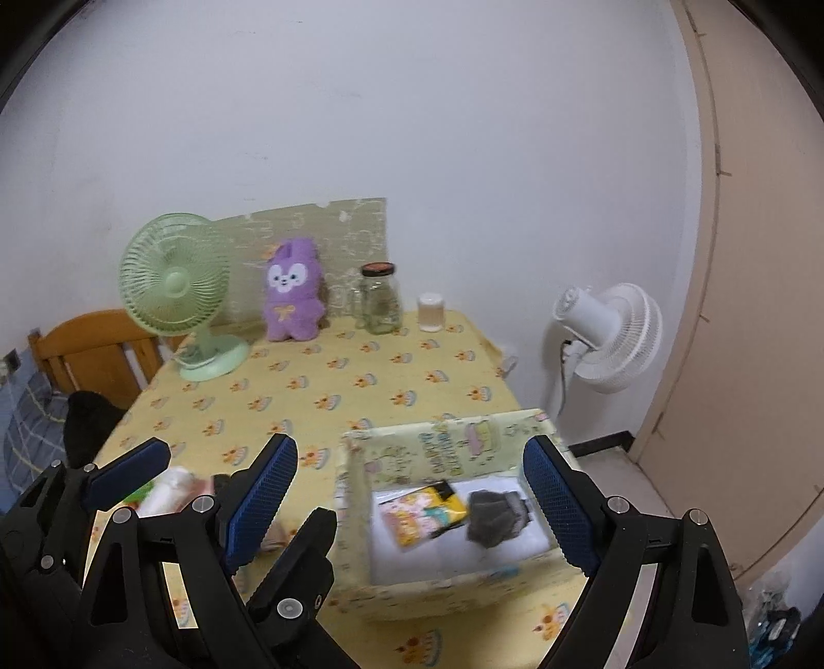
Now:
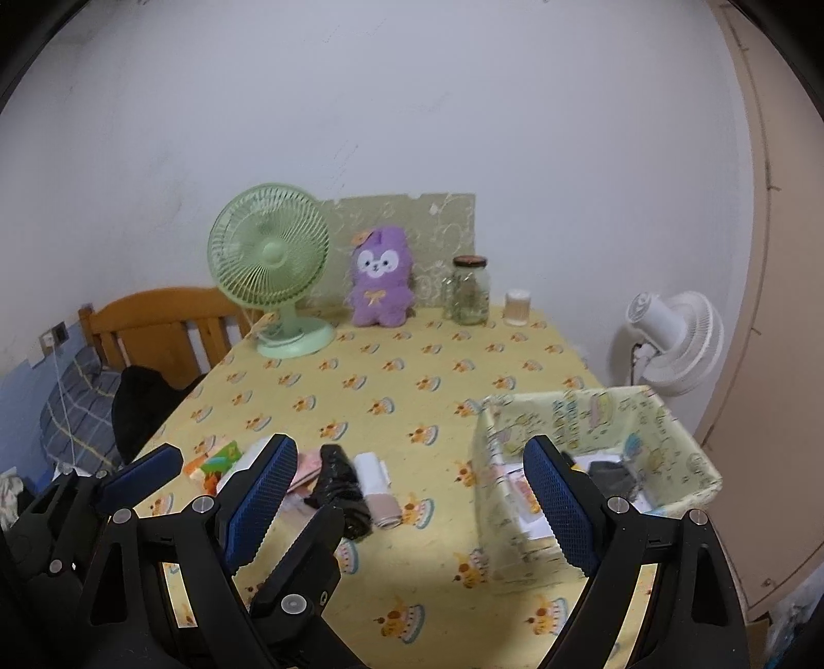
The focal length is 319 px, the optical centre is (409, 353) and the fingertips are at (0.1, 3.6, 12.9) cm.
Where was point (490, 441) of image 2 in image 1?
[338, 481]
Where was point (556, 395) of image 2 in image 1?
[424, 426]
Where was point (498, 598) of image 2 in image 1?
[369, 626]
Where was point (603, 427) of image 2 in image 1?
[489, 454]
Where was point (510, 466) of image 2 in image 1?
[381, 497]
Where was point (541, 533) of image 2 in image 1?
[411, 566]
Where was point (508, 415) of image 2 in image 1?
[373, 448]
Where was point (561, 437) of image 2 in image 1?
[438, 465]
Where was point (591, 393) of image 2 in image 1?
[466, 423]
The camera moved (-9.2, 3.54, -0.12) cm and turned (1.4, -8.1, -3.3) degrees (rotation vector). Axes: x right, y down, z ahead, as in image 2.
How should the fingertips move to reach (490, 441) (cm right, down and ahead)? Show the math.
Same point in image 1: (338, 481)
Lens distortion: too large to triangulate
Depth ≈ 23.4 cm
Right of the camera ≈ 6.3 cm
Down from the camera ≈ 6.8 cm
From the fingertips = (right, down, depth) − fingertips = (6.3, 6.8, 23.4) − (0.1, 3.6, 12.9) = (6.2, 3.2, 10.5) cm
Between the fingers? no
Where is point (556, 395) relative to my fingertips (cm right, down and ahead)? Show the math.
Same point in image 1: (424, 426)
Lens distortion: too large to triangulate
Depth ≈ 27.9 cm
Right of the camera ≈ 14.1 cm
Down from the camera ≈ 4.0 cm
From the fingertips = (right, down, depth) − fingertips = (14.1, 4.0, 27.9) − (0.1, 3.6, 12.9) = (14.0, 0.4, 15.0) cm
Between the fingers? no
